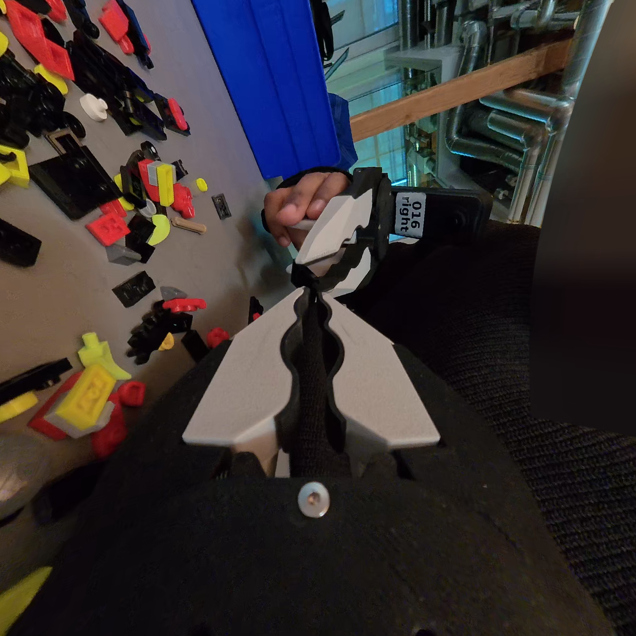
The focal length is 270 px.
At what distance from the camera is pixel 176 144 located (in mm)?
160

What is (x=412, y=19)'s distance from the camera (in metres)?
4.388

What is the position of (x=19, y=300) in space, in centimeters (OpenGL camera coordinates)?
(-7.6, 0.4, -6.8)

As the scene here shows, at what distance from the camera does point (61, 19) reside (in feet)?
0.322

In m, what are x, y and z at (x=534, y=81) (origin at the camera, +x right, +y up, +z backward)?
(1.978, 2.159, -2.434)

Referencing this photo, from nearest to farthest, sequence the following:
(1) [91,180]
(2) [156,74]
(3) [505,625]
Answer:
1. (3) [505,625]
2. (1) [91,180]
3. (2) [156,74]

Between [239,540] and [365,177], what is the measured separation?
8.09 inches

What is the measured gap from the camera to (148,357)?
95 millimetres

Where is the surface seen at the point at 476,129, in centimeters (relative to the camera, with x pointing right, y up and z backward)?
(182.9, 217.2, -307.8)

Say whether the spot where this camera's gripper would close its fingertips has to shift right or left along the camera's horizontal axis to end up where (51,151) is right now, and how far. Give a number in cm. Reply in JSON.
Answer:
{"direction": "left", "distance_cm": 8.5}

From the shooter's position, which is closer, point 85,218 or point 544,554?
point 544,554

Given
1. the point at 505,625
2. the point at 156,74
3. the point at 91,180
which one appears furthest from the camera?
the point at 156,74

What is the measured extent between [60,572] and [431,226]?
0.279 metres

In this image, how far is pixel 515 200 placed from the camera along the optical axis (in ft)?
8.440

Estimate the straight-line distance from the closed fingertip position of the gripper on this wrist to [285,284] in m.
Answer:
0.180

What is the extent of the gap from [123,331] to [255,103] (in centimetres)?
31.2

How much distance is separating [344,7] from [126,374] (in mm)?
7375

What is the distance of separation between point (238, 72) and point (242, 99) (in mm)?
22

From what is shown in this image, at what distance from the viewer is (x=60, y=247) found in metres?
0.080

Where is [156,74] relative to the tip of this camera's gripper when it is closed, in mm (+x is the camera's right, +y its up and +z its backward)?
(-95, 129, -5)

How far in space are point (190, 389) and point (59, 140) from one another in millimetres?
93

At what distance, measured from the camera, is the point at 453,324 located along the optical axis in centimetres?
27.3

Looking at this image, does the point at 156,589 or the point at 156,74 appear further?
the point at 156,74

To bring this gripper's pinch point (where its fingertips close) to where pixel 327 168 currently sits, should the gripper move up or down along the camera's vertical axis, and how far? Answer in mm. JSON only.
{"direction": "up", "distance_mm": 129}

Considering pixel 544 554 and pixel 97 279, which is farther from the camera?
pixel 97 279

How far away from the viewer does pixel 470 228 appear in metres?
0.223

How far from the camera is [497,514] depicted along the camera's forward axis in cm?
5.2
